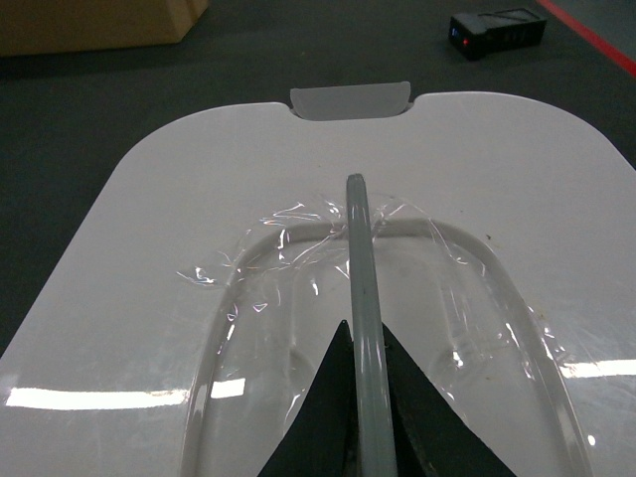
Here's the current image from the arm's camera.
Which one is less deep in the scene, the dark table at column 249, row 70 or the white lid at column 200, row 279?
Answer:
The white lid, it seems.
distance from camera to pixel column 63, row 144?
Answer:
About 23.7 inches from the camera.
Find the distance between pixel column 591, row 93 and the camera.
Answer:
23.0 inches from the camera.
how about pixel column 283, row 247, is it farther than 3 inches from the camera
Answer:
Yes
Find the depth of pixel column 521, row 59.
Answer:
About 27.0 inches from the camera.
What's the camera's distance to pixel column 276, row 314?
Answer:
About 5.1 inches.
Report the depth value at pixel column 248, row 172.
Answer:
The camera is 7.1 inches from pixel column 248, row 172.
